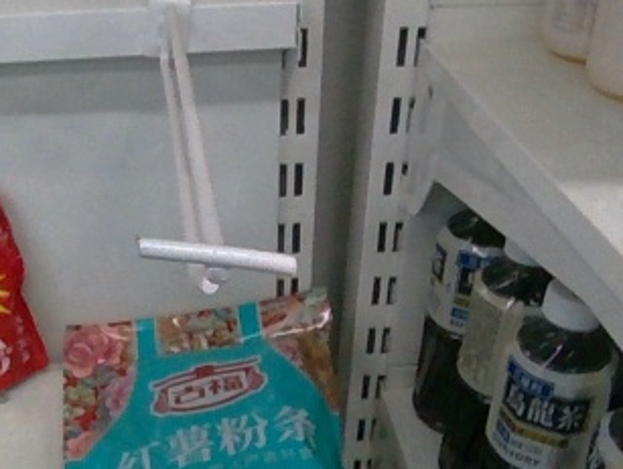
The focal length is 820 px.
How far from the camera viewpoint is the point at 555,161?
389 millimetres

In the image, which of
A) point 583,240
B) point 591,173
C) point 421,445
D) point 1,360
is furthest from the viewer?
point 421,445

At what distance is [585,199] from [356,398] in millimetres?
394

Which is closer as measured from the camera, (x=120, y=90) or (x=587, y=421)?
(x=587, y=421)

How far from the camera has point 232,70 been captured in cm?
53.8

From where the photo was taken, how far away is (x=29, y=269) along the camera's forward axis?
0.578 metres

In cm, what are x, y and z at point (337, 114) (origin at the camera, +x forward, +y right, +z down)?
(60.4, 1.9, -8.8)

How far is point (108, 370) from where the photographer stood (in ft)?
1.922

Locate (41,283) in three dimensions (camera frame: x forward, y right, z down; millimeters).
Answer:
(585, -199, 37)

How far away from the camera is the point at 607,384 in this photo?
0.451m

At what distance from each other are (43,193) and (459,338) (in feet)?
1.019

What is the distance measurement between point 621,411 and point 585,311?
5.3 centimetres

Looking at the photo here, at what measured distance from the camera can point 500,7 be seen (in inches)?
21.70

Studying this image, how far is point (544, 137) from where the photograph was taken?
413 millimetres

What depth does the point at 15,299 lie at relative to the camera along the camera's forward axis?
0.569 meters

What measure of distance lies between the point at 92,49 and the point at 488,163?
0.240 m

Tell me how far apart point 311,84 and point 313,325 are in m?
0.180

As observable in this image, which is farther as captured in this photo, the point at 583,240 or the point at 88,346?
the point at 88,346

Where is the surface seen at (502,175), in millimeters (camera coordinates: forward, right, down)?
(426, 96, -30)

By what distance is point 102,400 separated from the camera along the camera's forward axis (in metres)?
0.562

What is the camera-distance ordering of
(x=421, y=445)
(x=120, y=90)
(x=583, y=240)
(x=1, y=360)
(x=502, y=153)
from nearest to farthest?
(x=583, y=240)
(x=502, y=153)
(x=120, y=90)
(x=1, y=360)
(x=421, y=445)

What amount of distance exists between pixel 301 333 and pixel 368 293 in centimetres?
7.8

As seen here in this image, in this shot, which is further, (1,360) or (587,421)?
(1,360)
